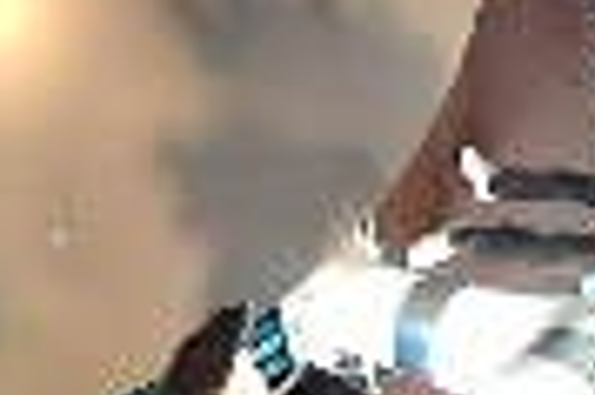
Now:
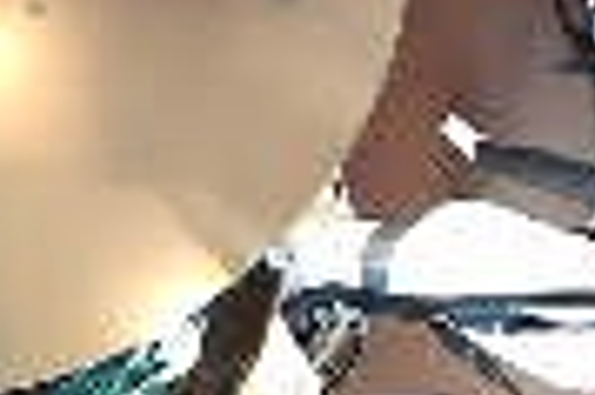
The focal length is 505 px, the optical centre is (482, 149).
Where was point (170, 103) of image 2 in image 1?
[197, 100]
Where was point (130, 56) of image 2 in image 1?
[156, 31]
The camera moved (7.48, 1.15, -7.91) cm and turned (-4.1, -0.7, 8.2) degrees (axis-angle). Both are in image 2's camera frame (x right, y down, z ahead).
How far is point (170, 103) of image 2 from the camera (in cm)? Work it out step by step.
Match in image 1: (197, 100)
Lens distortion: too large to triangulate
Depth ≈ 37.5 cm
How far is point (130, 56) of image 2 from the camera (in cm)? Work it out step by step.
Match in image 1: (156, 31)
Lens distortion: too large to triangulate
Depth ≈ 34.5 cm
